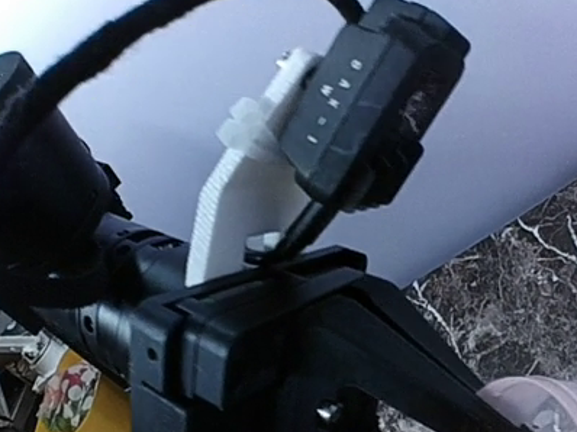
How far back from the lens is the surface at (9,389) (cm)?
around 323.1 cm

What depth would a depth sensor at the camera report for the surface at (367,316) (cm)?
around 12.7 cm

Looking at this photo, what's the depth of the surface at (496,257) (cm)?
around 57.2 cm

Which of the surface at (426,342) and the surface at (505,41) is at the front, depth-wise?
the surface at (426,342)

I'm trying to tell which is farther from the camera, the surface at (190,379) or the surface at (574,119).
the surface at (574,119)

